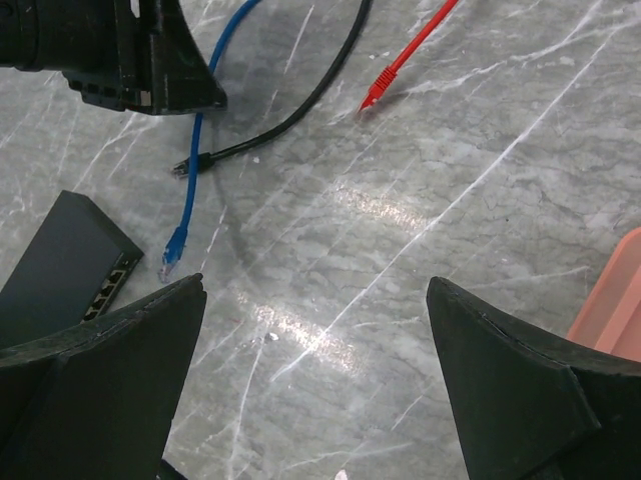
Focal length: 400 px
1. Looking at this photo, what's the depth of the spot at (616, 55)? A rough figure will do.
Around 10 in
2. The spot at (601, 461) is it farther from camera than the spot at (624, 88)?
No
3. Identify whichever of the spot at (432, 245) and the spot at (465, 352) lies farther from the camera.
The spot at (432, 245)
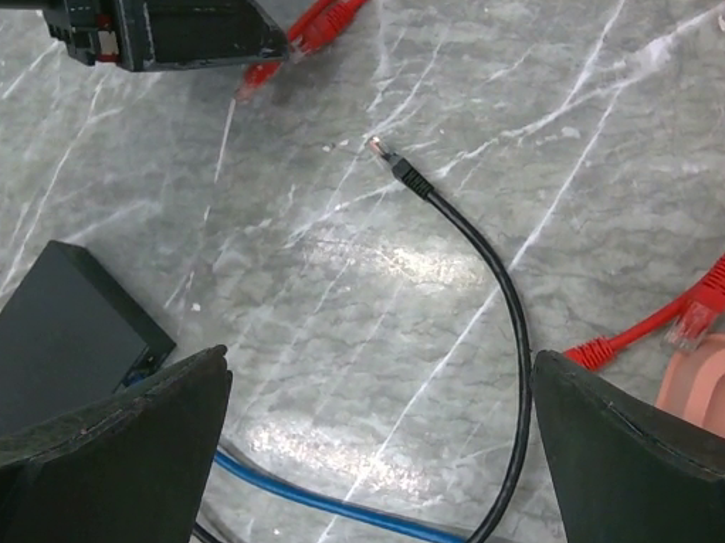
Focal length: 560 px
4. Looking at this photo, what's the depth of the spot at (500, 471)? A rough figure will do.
Around 10 in
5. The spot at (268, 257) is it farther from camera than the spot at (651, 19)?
Yes
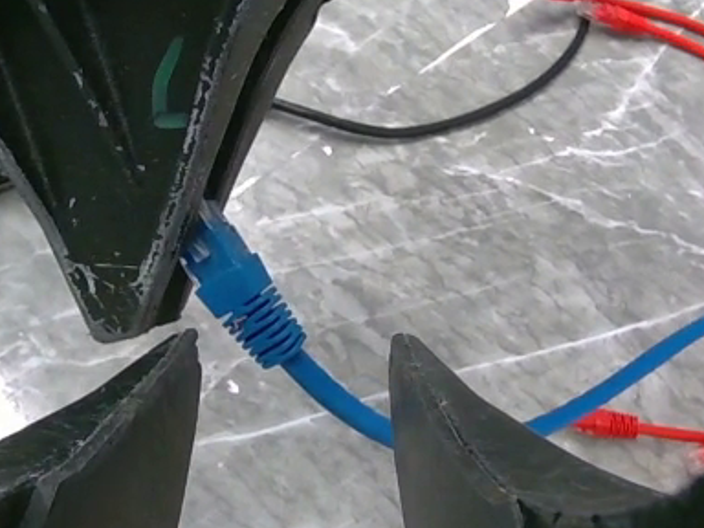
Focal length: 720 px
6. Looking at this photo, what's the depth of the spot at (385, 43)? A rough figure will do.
Around 17 in
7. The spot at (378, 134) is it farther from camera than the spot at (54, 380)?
Yes
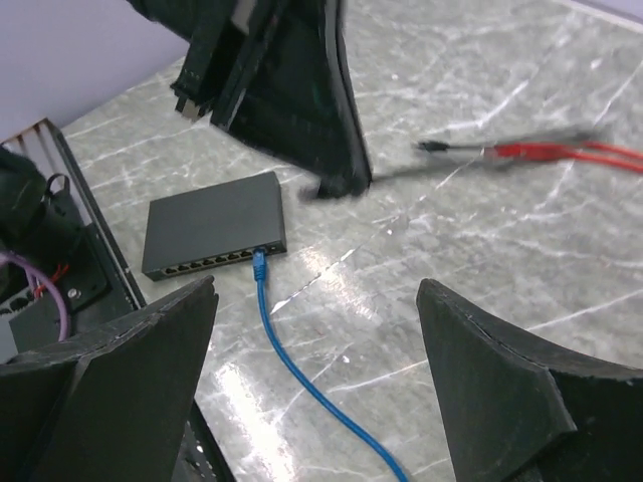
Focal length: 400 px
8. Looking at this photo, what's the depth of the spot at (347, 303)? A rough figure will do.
Around 15 in
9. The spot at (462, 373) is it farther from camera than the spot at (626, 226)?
No
